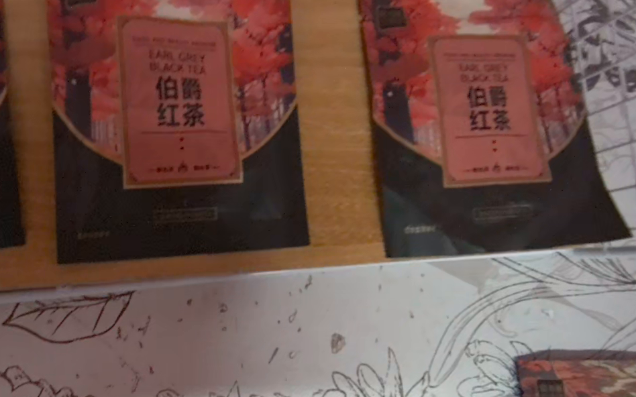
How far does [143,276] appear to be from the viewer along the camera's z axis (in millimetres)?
126

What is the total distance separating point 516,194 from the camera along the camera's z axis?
0.560 ft

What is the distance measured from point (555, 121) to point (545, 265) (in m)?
0.052

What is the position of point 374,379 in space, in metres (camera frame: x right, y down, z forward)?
(0.018, 0.060, 0.166)

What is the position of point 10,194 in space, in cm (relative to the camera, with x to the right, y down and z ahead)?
(-8.7, -0.1, 11.3)

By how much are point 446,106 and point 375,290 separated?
0.063 meters

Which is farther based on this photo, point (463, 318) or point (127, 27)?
point (463, 318)

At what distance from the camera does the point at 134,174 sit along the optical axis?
0.416 feet

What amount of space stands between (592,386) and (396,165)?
0.376 ft

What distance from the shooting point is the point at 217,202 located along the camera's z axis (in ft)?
0.446

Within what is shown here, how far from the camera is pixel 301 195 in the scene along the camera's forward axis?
0.147 meters

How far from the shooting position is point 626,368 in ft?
0.672

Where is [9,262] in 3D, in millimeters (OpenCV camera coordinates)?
(-88, 17, 112)

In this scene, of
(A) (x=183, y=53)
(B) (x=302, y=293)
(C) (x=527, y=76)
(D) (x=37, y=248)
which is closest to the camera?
(D) (x=37, y=248)

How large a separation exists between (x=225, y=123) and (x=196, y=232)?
33 mm

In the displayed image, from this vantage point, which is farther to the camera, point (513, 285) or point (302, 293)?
point (513, 285)

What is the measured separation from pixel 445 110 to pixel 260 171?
0.066 m

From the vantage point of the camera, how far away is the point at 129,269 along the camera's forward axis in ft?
0.407

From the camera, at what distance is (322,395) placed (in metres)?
0.157

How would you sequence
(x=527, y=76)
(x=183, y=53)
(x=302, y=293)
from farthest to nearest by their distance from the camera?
(x=527, y=76) → (x=302, y=293) → (x=183, y=53)

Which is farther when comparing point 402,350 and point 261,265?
point 402,350

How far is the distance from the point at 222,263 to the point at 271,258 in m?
0.016

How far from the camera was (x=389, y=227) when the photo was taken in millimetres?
155
